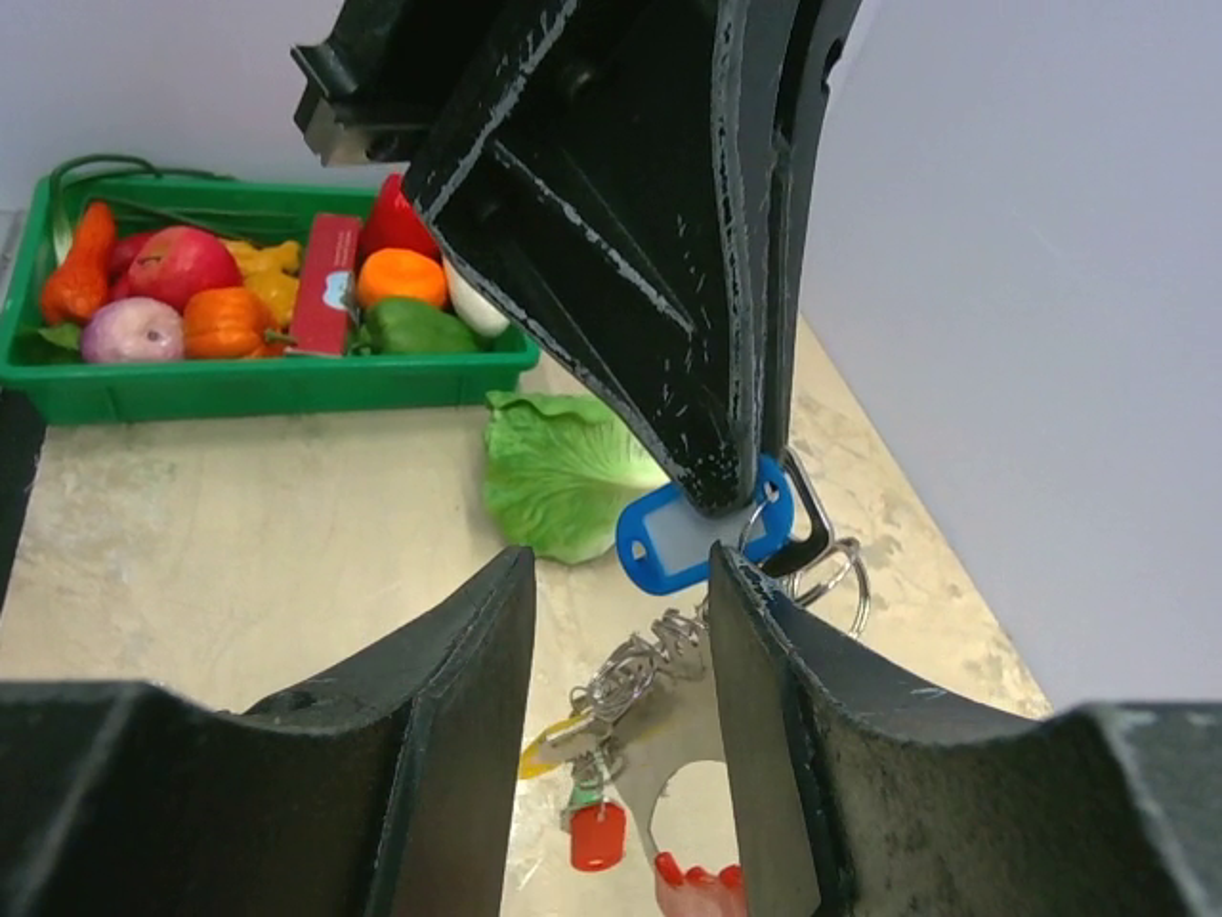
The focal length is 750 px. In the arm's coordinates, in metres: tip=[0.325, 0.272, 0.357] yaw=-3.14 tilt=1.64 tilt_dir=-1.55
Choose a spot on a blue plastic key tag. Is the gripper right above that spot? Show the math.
Blue plastic key tag: at (663, 539)
Going straight down, the gripper lands: below the image
Gap right in the image: about 0.011 m
Gap up in the image: about 0.011 m
Image right, in the arm's axes = (cos(yaw), sin(yaw)) = (cos(-3.14), sin(-3.14)) = (-1.000, -0.002)
Image up, in the arm's axes = (-sin(yaw), cos(yaw)) = (0.002, -1.000)
Move = gap right * image right + gap up * image up = 0.011 * (-1.000, -0.002) + 0.011 * (0.002, -1.000) = (-0.011, -0.011) m
Goal = tip + move = (0.325, 0.272) + (-0.011, -0.011) = (0.314, 0.261) m
Length of the move = sqrt((-0.011)^2 + (-0.011)^2) = 0.016 m
Lined up (within 0.02 m)? 0.016 < 0.02, so yes
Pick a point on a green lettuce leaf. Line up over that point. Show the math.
Green lettuce leaf: at (566, 463)
Going straight down, the gripper lands: below the image
Gap right in the image: about 0.022 m
Gap up in the image: about 0.278 m
Image right, in the arm's axes = (cos(yaw), sin(yaw)) = (cos(-3.14), sin(-3.14)) = (-1.000, -0.002)
Image up, in the arm's axes = (-sin(yaw), cos(yaw)) = (0.002, -1.000)
Move = gap right * image right + gap up * image up = 0.022 * (-1.000, -0.002) + 0.278 * (0.002, -1.000) = (-0.021, -0.278) m
Goal = tip + move = (0.325, 0.272) + (-0.021, -0.278) = (0.304, -0.006) m
Length of the move = sqrt((-0.021)^2 + (-0.278)^2) = 0.279 m
Lined up before the move (within 0.02 m)? 0.279 >= 0.02, so no
